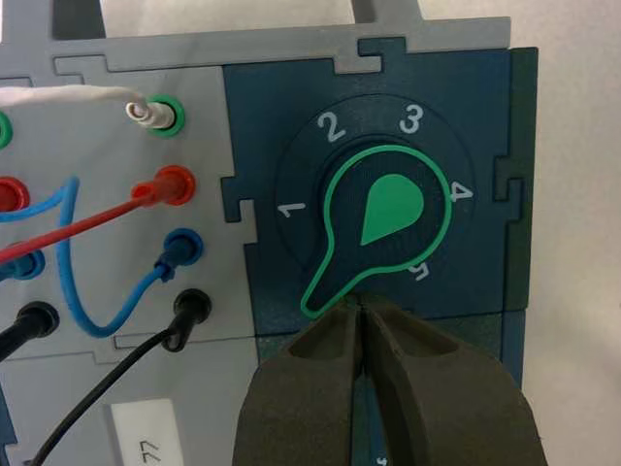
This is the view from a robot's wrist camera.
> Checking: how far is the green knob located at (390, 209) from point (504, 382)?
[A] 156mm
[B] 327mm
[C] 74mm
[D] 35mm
C
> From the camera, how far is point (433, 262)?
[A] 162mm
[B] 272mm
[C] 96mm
A
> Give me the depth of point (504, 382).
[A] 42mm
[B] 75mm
B
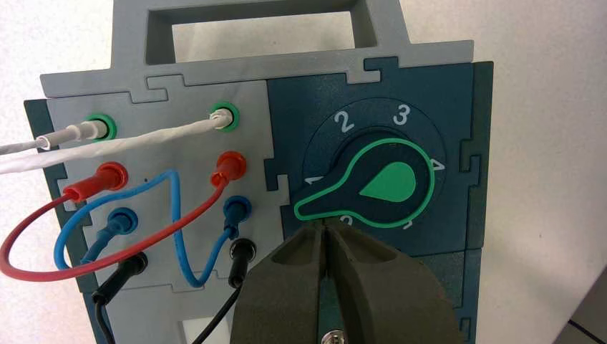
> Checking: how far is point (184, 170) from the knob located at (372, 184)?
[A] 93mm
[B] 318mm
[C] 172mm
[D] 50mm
A
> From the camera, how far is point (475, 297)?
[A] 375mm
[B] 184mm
B
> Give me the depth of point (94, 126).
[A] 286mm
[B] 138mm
B
